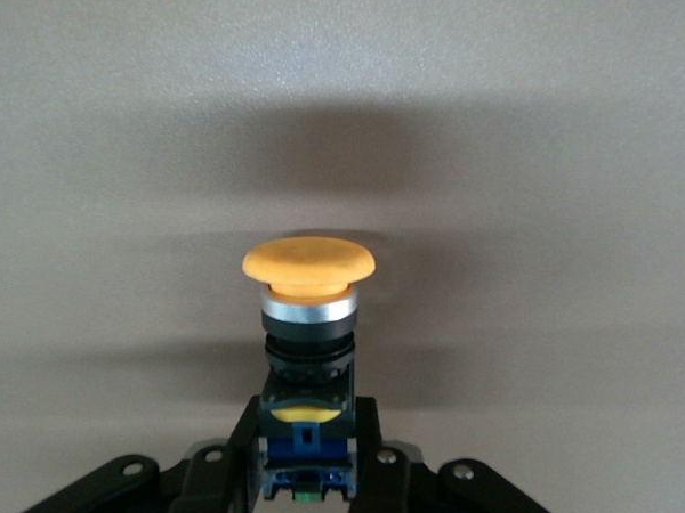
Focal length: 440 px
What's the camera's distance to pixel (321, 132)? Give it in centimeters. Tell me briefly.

It's 15.2 centimeters away.

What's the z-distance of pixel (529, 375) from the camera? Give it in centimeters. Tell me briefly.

Approximately 18.0 centimeters.

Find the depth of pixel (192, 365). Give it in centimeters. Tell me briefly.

Around 18.1 centimeters.

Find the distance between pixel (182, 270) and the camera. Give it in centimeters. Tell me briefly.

16.9 centimeters from the camera.

